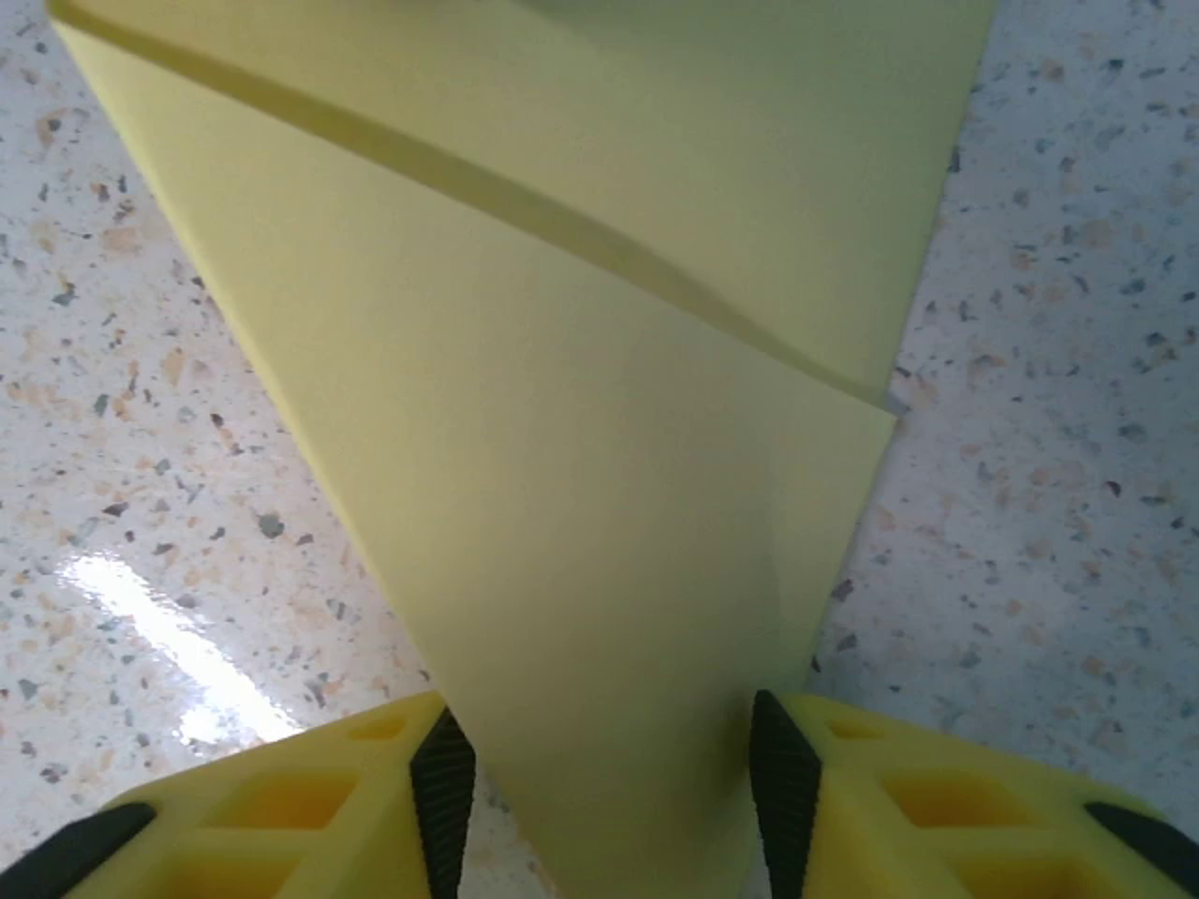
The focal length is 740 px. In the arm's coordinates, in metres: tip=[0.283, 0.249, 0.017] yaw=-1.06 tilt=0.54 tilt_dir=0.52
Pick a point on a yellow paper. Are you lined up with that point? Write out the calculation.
Yellow paper: at (742, 158)
Where the gripper would land: (613, 719)
Gap right in the image ≈ 0.019 m
Gap up in the image ≈ 0.077 m
Image right, in the arm's axes = (cos(yaw), sin(yaw)) = (cos(-1.06), sin(-1.06)) = (0.489, -0.872)
Image up, in the arm's axes = (-sin(yaw), cos(yaw)) = (0.872, 0.489)
Move = gap right · image right + gap up · image up = 0.019 · (0.489, -0.872) + 0.077 · (0.872, 0.489) = (0.076, 0.021) m
New position = tip + move = (0.283, 0.249) + (0.076, 0.021) = (0.359, 0.270) m
Distance to move = √(0.076² + 0.021²) = 0.079 m
Lined up (within 0.02 m)? 0.079 ≥ 0.02, so no
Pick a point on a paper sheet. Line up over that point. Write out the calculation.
Paper sheet: at (596, 501)
Where the gripper would land: (613, 719)
Gap right in the image ≈ -0.002 m
Gap up in the image ≈ 0.030 m
Image right, in the arm's axes = (cos(yaw), sin(yaw)) = (cos(-1.06), sin(-1.06)) = (0.489, -0.872)
Image up, in the arm's axes = (-sin(yaw), cos(yaw)) = (0.872, 0.489)
Move = gap right · image right + gap up · image up = -0.002 · (0.489, -0.872) + 0.030 · (0.872, 0.489) = (0.025, 0.016) m
New position = tip + move = (0.283, 0.249) + (0.025, 0.016) = (0.308, 0.265) m
Distance to move = √(0.025² + 0.016²) = 0.030 m
Lined up already (within 0.02 m)? 0.030 ≥ 0.02, so no
